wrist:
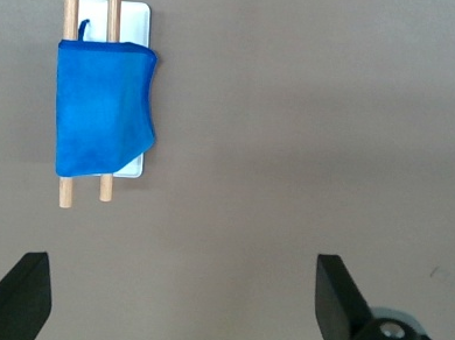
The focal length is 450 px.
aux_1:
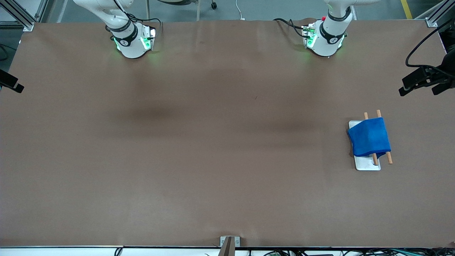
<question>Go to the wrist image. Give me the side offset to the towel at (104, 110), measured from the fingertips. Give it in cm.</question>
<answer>11.3 centimeters to the left</answer>
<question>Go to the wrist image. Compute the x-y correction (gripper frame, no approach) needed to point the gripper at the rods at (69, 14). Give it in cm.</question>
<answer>14.1 centimeters to the left and 13.7 centimeters up</answer>
